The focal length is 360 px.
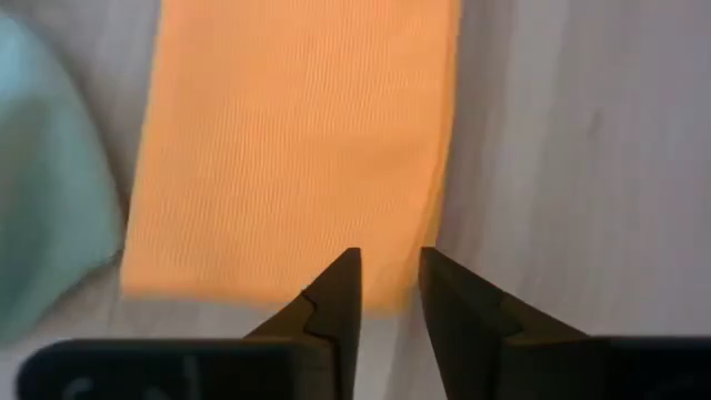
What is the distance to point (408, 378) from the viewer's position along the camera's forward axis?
154 millimetres

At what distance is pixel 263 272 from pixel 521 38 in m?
0.150

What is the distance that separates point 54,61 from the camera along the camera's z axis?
16.5 centimetres

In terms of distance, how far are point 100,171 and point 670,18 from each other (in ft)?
0.852

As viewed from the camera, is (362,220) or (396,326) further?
(396,326)

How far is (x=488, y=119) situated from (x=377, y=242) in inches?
2.98

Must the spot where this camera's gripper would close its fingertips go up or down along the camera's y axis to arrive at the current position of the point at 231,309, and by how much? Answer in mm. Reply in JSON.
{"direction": "down", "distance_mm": 30}

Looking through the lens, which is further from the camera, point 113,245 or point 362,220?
point 113,245

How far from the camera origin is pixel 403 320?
0.513ft

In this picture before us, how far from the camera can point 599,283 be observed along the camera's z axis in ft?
0.482

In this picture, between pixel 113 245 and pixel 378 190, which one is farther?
pixel 113 245

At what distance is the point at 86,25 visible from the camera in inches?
7.43

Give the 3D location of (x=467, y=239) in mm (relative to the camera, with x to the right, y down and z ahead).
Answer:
(47, 16, 155)

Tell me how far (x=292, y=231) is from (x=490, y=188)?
0.086m

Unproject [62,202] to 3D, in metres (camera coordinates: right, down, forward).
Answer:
(-0.130, 0.000, 0.157)

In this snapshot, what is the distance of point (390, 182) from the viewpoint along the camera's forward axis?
0.137 metres

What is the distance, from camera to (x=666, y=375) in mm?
36

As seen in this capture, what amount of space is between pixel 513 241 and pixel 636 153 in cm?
6.3

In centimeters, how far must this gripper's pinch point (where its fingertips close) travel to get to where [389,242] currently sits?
2.7

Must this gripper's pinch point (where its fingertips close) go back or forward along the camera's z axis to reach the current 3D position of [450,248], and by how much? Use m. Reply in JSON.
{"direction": "forward", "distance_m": 0.046}

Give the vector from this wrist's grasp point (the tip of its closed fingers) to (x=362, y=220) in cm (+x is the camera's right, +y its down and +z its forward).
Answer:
(-0.8, -1.2, 2.7)

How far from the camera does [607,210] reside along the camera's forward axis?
149 millimetres

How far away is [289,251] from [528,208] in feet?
0.333

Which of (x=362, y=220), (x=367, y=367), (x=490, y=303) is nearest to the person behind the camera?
(x=490, y=303)

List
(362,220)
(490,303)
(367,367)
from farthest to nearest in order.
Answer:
(367,367), (362,220), (490,303)

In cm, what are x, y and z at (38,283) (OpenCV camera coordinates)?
(-14.2, 3.6, 15.8)

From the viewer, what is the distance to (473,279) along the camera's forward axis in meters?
0.082
